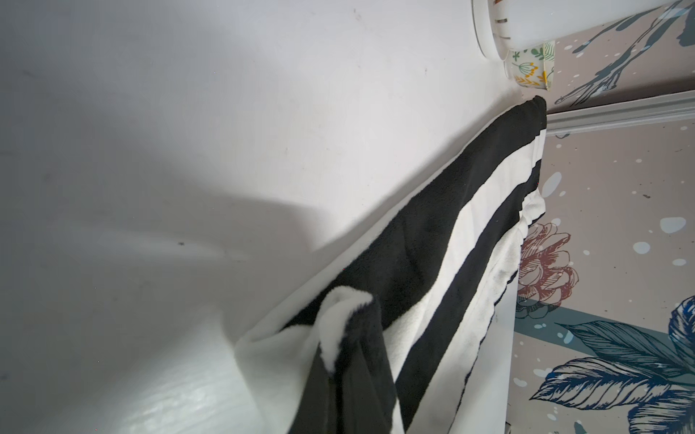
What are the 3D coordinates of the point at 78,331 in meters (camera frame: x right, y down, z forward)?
(-0.079, 0.033, 0.072)

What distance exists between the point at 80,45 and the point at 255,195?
0.07 m

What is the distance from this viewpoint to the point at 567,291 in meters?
0.58

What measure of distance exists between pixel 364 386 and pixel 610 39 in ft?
2.21

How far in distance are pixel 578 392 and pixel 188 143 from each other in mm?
853

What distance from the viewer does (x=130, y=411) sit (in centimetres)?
8.2

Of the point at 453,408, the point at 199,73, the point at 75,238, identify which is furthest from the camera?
the point at 453,408

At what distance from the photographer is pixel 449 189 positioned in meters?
0.21

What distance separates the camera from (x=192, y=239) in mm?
92

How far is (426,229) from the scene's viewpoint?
189 millimetres

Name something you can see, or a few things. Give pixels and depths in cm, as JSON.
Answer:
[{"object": "pillowcase", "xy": [433, 241], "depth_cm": 18.8}]

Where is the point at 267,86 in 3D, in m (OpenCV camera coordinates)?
(-0.035, -0.054, 0.110)

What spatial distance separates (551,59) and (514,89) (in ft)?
0.21

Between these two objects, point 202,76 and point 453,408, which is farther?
point 453,408

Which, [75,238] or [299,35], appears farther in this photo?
[299,35]

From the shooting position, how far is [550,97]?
1.938ft

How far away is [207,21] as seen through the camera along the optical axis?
0.09m

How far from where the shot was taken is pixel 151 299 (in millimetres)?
84
